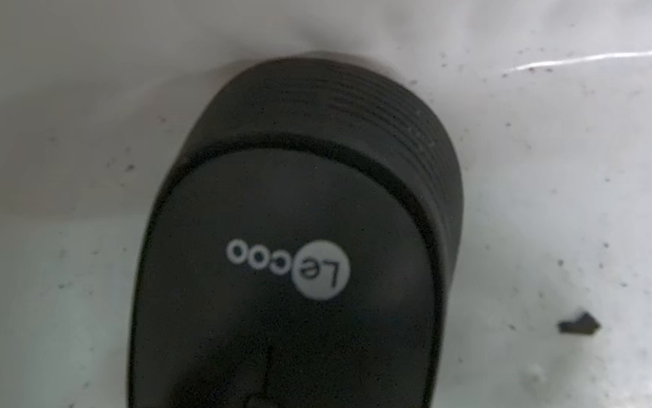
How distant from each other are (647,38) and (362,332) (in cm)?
7.6

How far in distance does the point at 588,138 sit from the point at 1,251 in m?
0.127

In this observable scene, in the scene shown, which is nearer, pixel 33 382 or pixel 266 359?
pixel 266 359

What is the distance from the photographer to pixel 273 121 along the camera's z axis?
8.7 centimetres

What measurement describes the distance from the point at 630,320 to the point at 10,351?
0.135m

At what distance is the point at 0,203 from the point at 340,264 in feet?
0.273

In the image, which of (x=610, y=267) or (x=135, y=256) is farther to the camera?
(x=135, y=256)

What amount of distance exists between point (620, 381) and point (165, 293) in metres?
0.091

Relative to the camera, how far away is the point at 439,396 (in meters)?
0.112

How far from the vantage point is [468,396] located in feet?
0.364

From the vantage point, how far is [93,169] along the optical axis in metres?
0.121

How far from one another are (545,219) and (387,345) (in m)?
0.042

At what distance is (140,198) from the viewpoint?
120mm

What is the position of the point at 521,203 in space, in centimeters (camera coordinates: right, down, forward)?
(4.1, 0.0, 10.2)

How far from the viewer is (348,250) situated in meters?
0.084

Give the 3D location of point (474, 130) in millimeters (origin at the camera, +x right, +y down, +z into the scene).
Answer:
(31, -14, 101)

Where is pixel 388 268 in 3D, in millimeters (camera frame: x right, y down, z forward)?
(11, 9, 84)

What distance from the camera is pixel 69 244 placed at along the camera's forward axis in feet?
0.409

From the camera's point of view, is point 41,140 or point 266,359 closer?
point 266,359

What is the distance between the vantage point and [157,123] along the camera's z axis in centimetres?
11.6

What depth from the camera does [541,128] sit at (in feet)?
0.322
